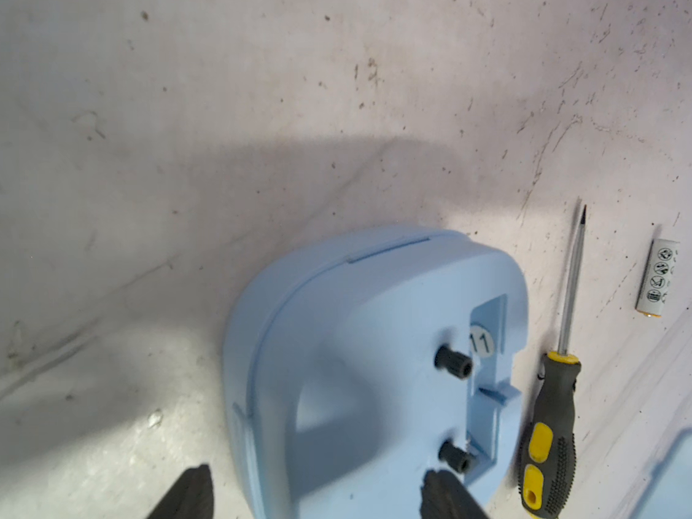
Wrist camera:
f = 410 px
Q1. Determine whether the spot at pixel column 447, row 288 or the spot at pixel column 586, row 355 is closer to the camera.
A1. The nearer to the camera, of the spot at pixel column 447, row 288 and the spot at pixel column 586, row 355, is the spot at pixel column 447, row 288.

Q2. Camera distance of the spot at pixel column 52, row 188? Roughly is fine.
A2. The spot at pixel column 52, row 188 has a depth from the camera of 83 mm.

Q3. The spot at pixel column 586, row 355 from the spot at pixel column 137, row 389, distance? Roughly is fine.
A3. The Euclidean distance from the spot at pixel column 586, row 355 to the spot at pixel column 137, row 389 measures 263 mm.

Q4. How far apart are the spot at pixel column 495, row 124 and the spot at pixel column 268, row 350 in real space, point to point? Roughly is fine.
A4. From the spot at pixel column 495, row 124 to the spot at pixel column 268, row 350 it is 125 mm.

Q5. Measure the spot at pixel column 52, row 188 to the spot at pixel column 447, row 288, straight line. Roughly is fine.
A5. A string stretched from the spot at pixel column 52, row 188 to the spot at pixel column 447, row 288 would measure 92 mm.

Q6. At what distance from the camera does the spot at pixel column 268, row 350 appear? Roughly is fine.
A6. From the viewpoint of this photo, the spot at pixel column 268, row 350 is 93 mm away.

Q7. What distance separates the spot at pixel column 495, row 124 from the camera? Roughly is fine.
A7. The range from the camera to the spot at pixel column 495, row 124 is 165 mm.

